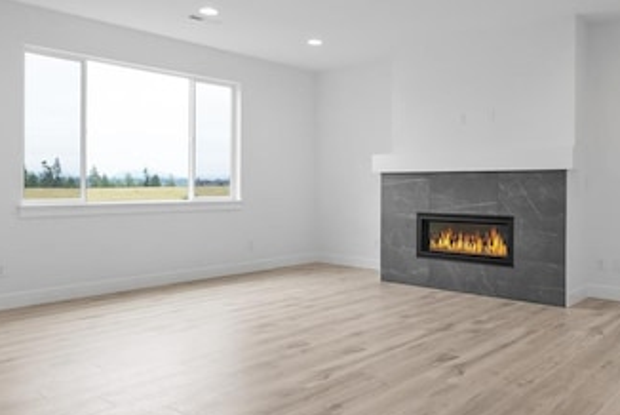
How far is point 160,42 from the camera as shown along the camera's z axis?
19.7 ft

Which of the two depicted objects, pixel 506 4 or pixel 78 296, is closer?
pixel 506 4

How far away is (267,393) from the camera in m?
2.82

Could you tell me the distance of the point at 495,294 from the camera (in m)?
5.00

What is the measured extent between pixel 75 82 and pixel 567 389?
16.8ft

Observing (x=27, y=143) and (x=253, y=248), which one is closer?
(x=27, y=143)

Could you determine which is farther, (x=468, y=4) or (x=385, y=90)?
(x=385, y=90)

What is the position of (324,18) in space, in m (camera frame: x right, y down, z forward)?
(0.17, -1.82, 5.05)

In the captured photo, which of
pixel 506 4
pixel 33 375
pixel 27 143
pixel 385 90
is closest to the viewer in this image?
pixel 33 375

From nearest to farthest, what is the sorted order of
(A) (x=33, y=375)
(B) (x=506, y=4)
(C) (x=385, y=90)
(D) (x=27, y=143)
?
1. (A) (x=33, y=375)
2. (B) (x=506, y=4)
3. (D) (x=27, y=143)
4. (C) (x=385, y=90)

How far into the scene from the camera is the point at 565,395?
2613 millimetres

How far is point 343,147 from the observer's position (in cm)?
721

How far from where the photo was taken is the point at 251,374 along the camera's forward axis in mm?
3117

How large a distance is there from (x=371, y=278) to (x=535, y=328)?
2508 millimetres

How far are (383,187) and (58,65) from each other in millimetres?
3523

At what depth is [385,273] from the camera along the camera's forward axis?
19.7 ft

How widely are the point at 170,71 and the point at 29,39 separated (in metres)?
1.41

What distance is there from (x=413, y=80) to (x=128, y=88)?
3.10 metres

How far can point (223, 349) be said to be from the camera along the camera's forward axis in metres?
3.61

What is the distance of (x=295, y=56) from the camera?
6.63 m

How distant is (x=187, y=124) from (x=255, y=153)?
0.92 metres

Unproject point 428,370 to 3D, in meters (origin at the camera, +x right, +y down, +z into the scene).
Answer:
(0.71, 0.95, 3.06)

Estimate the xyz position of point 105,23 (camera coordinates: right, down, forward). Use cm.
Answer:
(-200, -185, 557)
